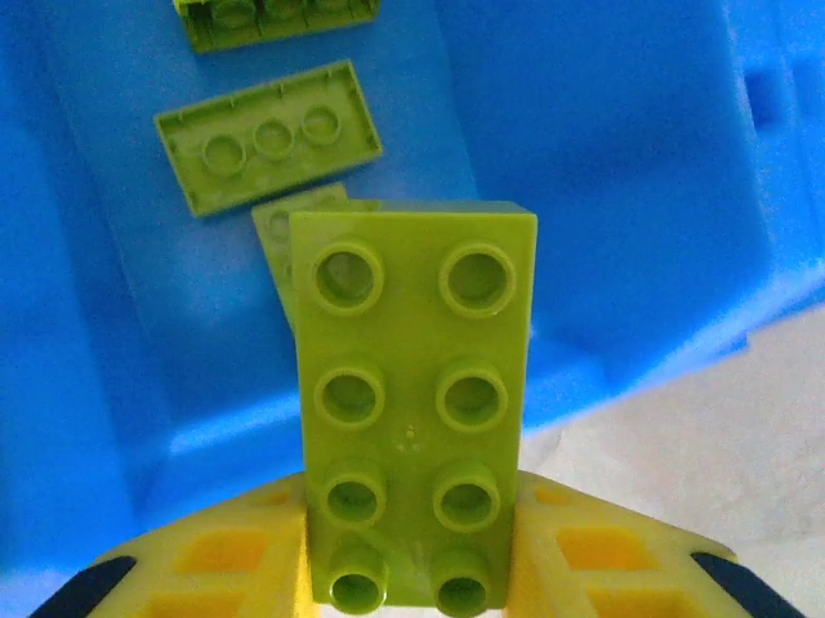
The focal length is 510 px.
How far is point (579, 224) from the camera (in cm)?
13.9
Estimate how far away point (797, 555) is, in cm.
24.0
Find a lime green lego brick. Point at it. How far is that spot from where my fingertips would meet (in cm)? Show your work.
Where the fingertips would meet: pixel (409, 502), depth ≈ 9.3 cm
Lime green lego brick: pixel (250, 144), depth ≈ 15.9 cm
Forward = object depth − fingertip depth = 15.9 − 9.3 = 6.6 cm
Right of the fingertips ≈ -4.9 cm
Down from the fingertips ≈ -8.8 cm
Total distance = √(forward² + right² + down²) = √(6.6² + (-4.9)² + (-8.8)²) = 12.0 cm
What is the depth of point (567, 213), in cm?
14.3
